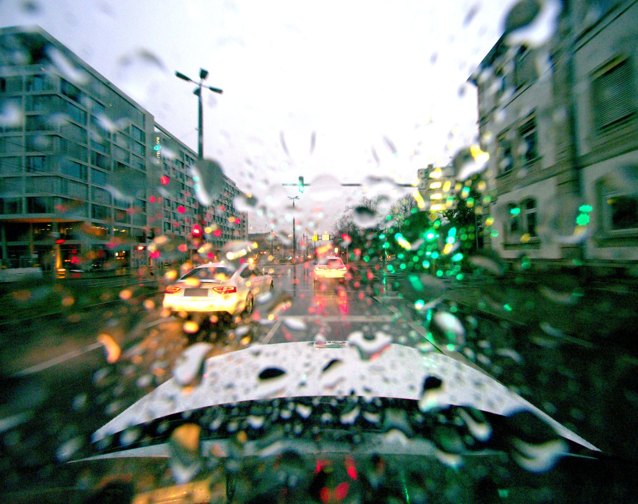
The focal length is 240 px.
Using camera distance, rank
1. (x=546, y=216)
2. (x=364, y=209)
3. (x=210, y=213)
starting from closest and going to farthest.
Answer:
(x=546, y=216)
(x=364, y=209)
(x=210, y=213)

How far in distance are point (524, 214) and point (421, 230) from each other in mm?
4906

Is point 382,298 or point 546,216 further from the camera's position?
point 546,216

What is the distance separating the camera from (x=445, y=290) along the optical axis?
10.1 metres

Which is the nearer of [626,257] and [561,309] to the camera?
[561,309]

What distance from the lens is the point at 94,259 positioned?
36.9 m

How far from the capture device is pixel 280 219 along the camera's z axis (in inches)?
1597

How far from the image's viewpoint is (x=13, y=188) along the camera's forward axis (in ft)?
119

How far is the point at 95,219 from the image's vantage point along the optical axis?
4177 cm

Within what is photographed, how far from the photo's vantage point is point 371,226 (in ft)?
195

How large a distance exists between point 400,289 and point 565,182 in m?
7.91

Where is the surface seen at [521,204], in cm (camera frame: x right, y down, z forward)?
(973, -223, 1171)

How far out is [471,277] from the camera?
1339 centimetres

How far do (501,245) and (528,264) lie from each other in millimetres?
2007

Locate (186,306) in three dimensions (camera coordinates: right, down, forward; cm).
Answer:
(-278, 111, 483)

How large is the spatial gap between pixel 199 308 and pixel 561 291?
1114cm

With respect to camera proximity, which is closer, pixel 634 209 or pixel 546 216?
pixel 634 209

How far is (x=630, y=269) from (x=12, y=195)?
6432 cm

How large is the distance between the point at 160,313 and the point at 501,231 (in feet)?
51.4

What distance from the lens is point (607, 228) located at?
27.7 feet

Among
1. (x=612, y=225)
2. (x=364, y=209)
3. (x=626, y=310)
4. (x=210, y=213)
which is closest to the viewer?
(x=626, y=310)

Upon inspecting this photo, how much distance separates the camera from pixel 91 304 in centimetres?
717

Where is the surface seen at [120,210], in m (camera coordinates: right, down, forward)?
(-40.10, -7.88, 47.25)
